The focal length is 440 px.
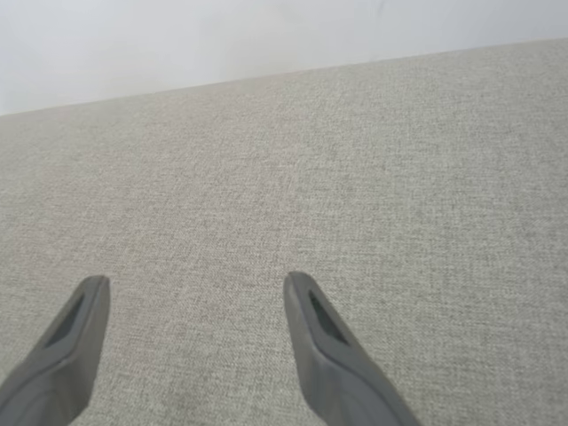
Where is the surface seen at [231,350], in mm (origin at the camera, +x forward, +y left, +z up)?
(146, 18, -48)

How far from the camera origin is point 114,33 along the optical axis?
0.574 metres

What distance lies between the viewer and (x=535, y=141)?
8.31 inches

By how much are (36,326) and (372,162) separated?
0.170 meters

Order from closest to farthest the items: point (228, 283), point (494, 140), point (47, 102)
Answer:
point (228, 283) < point (494, 140) < point (47, 102)

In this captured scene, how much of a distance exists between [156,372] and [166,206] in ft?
0.325

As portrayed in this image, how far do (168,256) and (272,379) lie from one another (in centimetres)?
8.0

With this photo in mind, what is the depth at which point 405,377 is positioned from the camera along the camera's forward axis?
130 mm

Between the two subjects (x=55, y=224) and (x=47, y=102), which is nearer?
(x=55, y=224)

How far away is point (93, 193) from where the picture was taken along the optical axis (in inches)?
9.68

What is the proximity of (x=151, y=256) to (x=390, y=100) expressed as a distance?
0.166 meters

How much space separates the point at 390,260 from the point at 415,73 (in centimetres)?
17.7

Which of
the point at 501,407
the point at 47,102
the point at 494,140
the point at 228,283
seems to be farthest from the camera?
the point at 47,102

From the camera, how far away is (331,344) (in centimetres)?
8.5

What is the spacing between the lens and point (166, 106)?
34.1 centimetres

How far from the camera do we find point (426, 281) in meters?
0.156

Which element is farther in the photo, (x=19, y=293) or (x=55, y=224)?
(x=55, y=224)

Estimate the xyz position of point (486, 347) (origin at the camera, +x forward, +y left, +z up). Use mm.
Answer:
(134, -60, -40)

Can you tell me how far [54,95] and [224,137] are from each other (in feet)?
1.661

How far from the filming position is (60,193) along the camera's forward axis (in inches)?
9.94

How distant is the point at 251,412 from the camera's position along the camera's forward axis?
0.128 metres

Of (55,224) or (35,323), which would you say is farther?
(55,224)

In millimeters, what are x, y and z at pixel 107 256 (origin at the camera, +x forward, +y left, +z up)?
(196, 83, -20)
